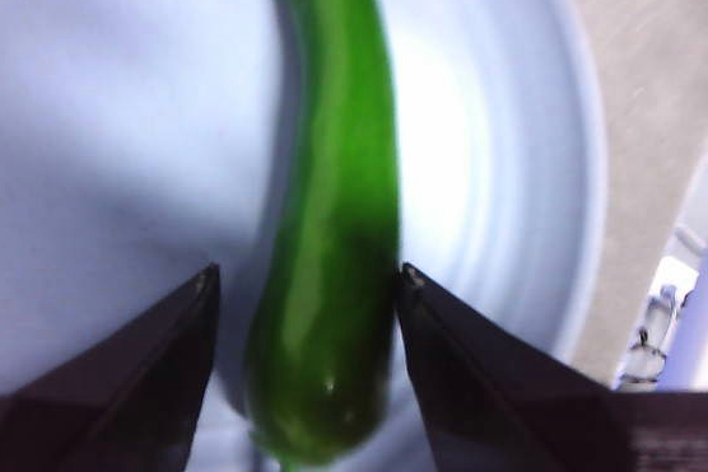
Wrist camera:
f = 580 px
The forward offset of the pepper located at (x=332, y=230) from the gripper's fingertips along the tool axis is 0.015 m.
